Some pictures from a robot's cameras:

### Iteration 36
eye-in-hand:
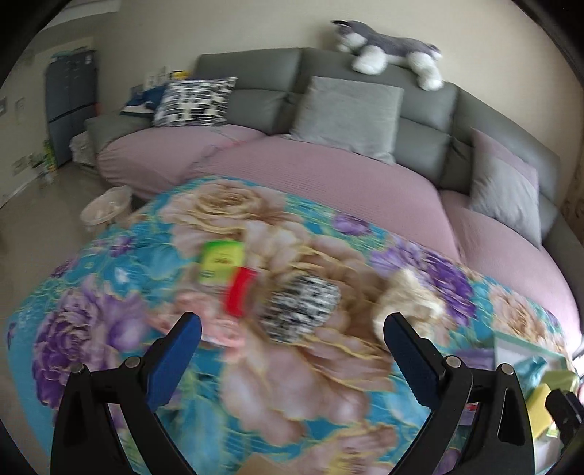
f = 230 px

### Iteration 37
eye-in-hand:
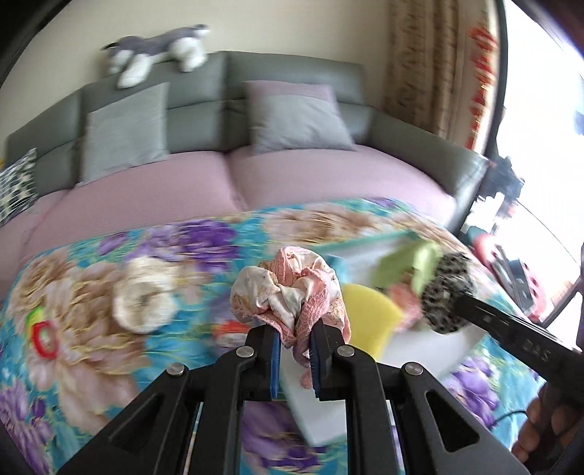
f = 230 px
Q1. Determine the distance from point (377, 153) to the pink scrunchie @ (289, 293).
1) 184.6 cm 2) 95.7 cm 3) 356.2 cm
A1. 2) 95.7 cm

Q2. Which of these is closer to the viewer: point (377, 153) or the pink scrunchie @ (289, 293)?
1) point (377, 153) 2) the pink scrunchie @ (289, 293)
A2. 2) the pink scrunchie @ (289, 293)

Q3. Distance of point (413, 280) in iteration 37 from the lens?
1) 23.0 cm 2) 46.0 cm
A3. 1) 23.0 cm

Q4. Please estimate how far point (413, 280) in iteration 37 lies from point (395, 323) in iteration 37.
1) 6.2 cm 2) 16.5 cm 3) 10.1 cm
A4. 1) 6.2 cm

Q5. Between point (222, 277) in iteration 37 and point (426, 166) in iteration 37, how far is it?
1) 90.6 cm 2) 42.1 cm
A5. 1) 90.6 cm

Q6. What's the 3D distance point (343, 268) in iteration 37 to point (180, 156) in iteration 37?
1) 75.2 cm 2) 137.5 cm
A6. 1) 75.2 cm

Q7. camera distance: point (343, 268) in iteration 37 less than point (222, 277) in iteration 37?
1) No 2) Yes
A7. 2) Yes

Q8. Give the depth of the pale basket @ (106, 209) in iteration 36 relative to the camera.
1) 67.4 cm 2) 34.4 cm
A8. 1) 67.4 cm

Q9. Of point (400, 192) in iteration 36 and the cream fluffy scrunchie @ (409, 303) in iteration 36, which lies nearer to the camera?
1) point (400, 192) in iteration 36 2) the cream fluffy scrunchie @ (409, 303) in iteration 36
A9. 2) the cream fluffy scrunchie @ (409, 303) in iteration 36

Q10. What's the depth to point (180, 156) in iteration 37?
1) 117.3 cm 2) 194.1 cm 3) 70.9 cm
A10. 3) 70.9 cm

